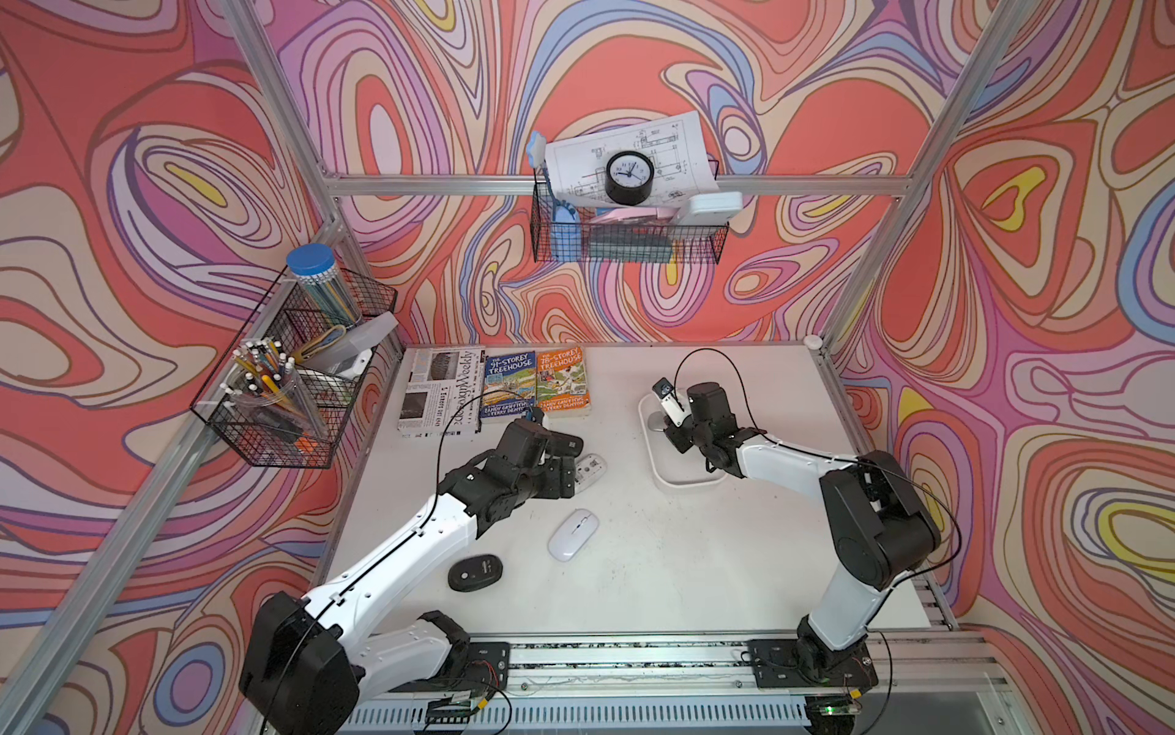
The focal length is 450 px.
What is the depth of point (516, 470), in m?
0.60
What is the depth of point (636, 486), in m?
0.96
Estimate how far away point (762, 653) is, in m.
0.76
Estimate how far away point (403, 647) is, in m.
0.56
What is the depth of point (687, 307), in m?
1.19
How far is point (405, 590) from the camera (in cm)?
47.1
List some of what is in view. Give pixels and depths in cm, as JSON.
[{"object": "aluminium base rail", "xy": [558, 683], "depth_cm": 73.7}, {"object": "black round mouse", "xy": [474, 572], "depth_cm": 82.2}]
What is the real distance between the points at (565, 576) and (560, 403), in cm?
38.8
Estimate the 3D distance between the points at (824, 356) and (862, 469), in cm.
81.4
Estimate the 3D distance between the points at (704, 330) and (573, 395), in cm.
42.9
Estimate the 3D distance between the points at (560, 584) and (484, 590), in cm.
14.0
